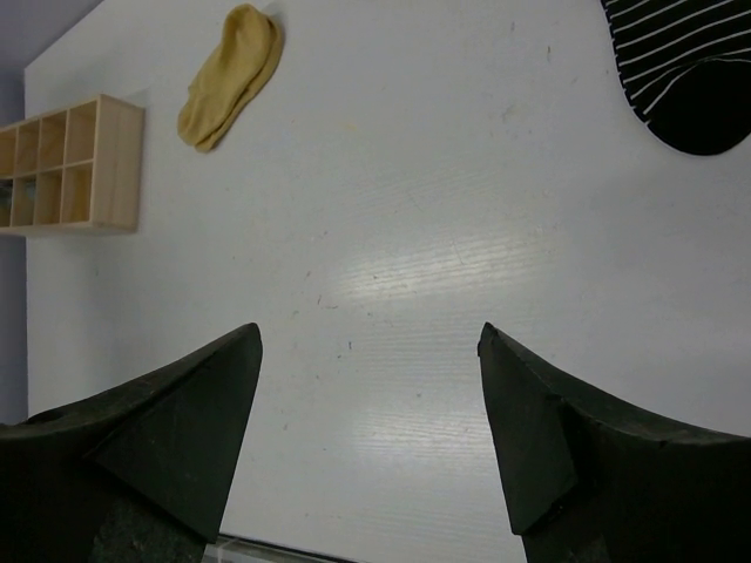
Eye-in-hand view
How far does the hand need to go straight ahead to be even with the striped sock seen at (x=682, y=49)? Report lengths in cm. Depth-wise, along the approach, the striped sock seen at (x=682, y=49) lies in front of the fingers by 20.0 centimeters.
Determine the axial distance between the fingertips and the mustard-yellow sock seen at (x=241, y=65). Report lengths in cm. The forward offset of the mustard-yellow sock seen at (x=241, y=65) from the gripper's fingertips along the approach axis is 38.8 centimeters.
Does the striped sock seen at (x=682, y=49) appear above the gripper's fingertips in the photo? Yes.
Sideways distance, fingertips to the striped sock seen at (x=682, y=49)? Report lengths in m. Lining my fingers up with the striped sock seen at (x=682, y=49) takes a sideways move of 0.182 meters right.
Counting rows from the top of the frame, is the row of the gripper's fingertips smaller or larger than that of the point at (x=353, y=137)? The row number is larger for the gripper's fingertips.
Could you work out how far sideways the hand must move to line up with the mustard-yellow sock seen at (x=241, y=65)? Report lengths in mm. Laterally, the mustard-yellow sock seen at (x=241, y=65) lies away from the gripper tips by 146 millimeters left.
